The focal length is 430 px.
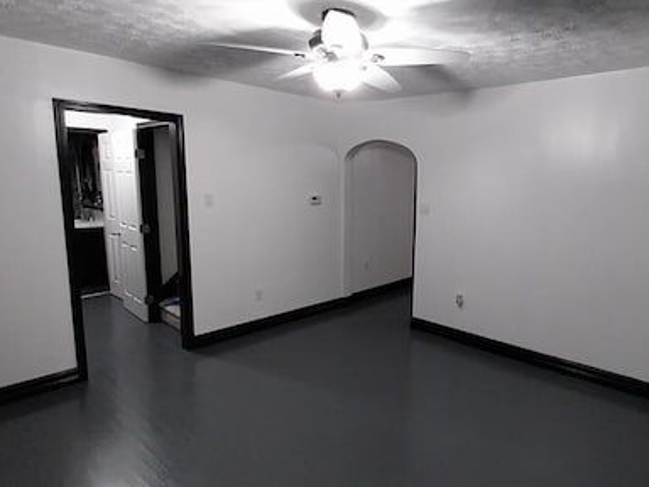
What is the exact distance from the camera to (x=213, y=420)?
9.61 ft

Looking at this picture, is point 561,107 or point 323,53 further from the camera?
point 561,107

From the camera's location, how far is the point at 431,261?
14.0ft

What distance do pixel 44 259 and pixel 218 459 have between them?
1904 mm

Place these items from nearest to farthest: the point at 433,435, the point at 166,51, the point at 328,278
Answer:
1. the point at 433,435
2. the point at 166,51
3. the point at 328,278

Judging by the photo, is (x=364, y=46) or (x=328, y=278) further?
(x=328, y=278)

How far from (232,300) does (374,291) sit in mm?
2061

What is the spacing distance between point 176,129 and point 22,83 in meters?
1.01

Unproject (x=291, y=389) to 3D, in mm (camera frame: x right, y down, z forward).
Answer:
(-221, 1084, 3282)

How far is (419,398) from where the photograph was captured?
307cm

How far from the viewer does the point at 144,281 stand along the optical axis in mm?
4808

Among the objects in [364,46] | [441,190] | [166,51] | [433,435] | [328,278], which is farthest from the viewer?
[328,278]

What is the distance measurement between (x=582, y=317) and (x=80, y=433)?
11.7 ft

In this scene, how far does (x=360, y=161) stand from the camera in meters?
5.22

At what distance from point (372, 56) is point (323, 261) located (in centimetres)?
312

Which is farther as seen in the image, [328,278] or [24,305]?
[328,278]

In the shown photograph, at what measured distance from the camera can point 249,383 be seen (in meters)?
3.42

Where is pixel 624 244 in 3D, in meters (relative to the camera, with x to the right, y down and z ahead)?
(2.24, 0.01, 2.94)

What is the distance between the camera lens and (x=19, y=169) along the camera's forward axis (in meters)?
3.17

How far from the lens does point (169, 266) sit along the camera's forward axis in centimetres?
490

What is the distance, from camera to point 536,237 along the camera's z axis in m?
3.42

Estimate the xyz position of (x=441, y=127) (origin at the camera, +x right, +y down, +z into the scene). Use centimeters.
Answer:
(113, -110, 399)

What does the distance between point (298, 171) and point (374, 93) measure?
3.71 ft
